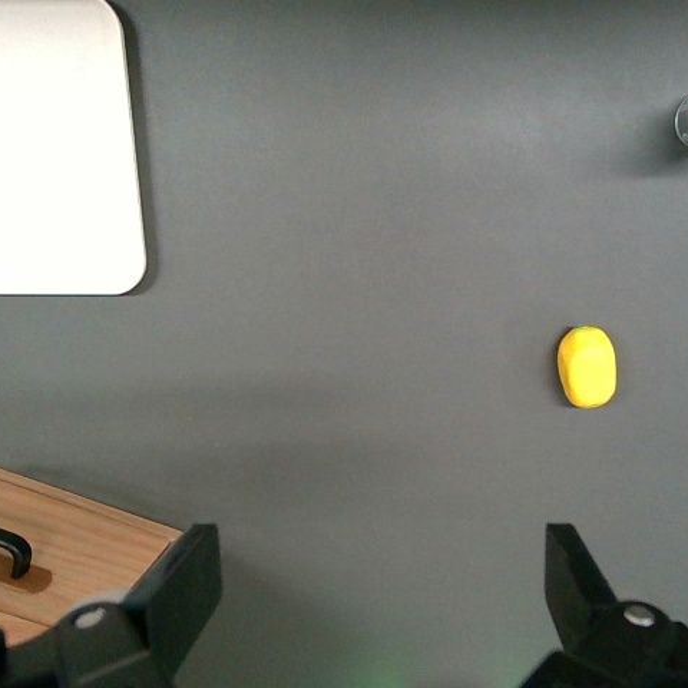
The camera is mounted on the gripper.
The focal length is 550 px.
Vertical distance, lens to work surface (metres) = 0.53
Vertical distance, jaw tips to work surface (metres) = 0.39
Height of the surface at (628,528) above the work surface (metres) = 0.00
